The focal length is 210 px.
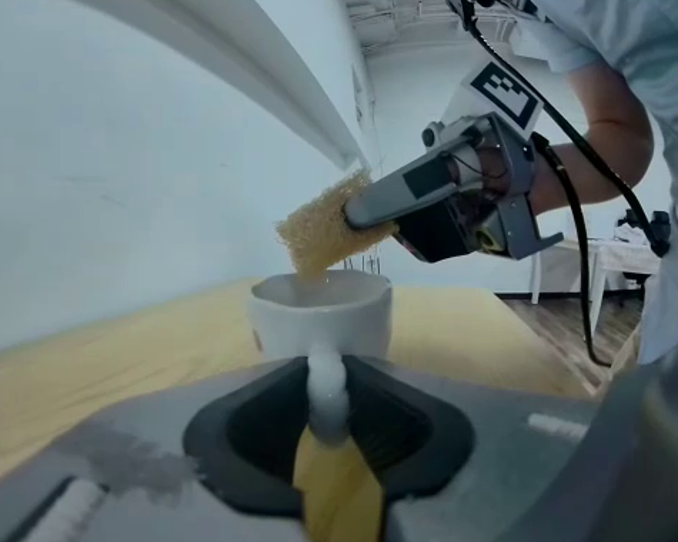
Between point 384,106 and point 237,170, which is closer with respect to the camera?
point 237,170

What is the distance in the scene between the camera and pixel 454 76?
1.803 m

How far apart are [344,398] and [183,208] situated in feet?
1.668

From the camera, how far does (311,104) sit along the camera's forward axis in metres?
0.858

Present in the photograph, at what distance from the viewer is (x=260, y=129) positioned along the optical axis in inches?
24.62

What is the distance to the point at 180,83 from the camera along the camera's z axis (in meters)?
0.309

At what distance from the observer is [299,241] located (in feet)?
0.501

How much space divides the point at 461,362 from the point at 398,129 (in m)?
2.637

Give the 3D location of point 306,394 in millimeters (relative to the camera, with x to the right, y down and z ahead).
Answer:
(-15, 63, 103)

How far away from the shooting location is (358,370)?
0.100m

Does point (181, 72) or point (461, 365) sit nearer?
point (461, 365)

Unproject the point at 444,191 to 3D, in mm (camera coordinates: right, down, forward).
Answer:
(71, -51, 131)

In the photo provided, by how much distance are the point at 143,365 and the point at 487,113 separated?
38.6 cm

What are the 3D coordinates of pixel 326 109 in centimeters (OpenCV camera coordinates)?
(-4.9, -81.3, 90.8)

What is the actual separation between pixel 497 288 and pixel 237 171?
8.124 ft

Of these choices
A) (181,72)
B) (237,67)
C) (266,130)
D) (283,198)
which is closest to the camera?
(181,72)

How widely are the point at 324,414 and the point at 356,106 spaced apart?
1.943m

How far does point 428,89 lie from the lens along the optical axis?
1924 mm

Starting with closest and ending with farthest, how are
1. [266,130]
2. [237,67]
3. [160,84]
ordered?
[160,84] < [237,67] < [266,130]

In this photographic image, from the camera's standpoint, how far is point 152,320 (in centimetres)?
28.6

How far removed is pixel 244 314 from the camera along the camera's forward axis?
0.340 m

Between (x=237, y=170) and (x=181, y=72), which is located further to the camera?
(x=237, y=170)

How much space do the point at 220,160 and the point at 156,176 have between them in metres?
0.204
